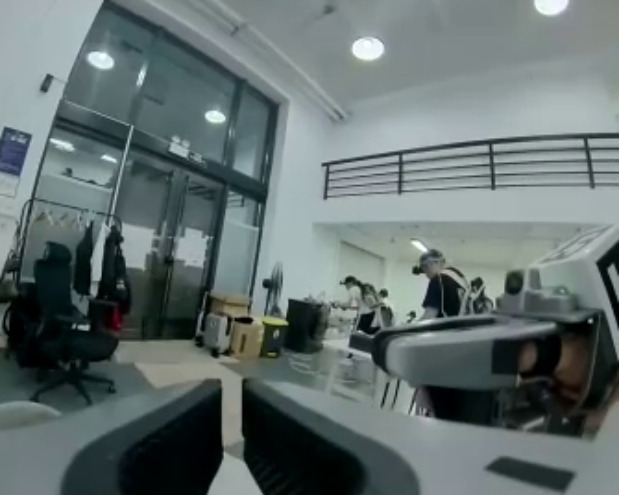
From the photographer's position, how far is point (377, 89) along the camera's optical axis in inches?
199.83

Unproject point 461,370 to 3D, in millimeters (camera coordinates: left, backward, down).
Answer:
(-81, -137, 62)

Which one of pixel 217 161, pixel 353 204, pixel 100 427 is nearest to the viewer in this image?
pixel 100 427

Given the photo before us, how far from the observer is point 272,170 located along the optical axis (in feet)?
16.191

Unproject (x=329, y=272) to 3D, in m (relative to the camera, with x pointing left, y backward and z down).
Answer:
(-0.412, -5.670, 0.496)

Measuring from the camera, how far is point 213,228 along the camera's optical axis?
413.3 centimetres

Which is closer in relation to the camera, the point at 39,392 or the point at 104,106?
the point at 39,392

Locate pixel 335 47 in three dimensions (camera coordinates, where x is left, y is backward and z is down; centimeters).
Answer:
(-58.5, -411.9, -327.6)

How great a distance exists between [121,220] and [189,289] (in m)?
1.411

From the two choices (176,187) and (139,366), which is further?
(176,187)

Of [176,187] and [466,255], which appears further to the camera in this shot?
[466,255]

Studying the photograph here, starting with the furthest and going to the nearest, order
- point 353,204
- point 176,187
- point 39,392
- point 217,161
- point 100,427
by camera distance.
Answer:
1. point 353,204
2. point 217,161
3. point 176,187
4. point 39,392
5. point 100,427

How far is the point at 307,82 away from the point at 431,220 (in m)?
3.226

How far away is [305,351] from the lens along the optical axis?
429.3cm

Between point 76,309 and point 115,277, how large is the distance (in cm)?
69.1

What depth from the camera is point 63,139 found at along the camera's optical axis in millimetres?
2220

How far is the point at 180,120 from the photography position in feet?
11.581

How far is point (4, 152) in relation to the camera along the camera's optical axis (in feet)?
5.105

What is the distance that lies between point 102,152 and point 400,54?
4.730 metres

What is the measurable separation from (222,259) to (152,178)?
168.0 centimetres

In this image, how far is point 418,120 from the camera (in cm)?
471.9

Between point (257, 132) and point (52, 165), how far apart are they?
11.550 feet

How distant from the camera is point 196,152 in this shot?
3776 mm
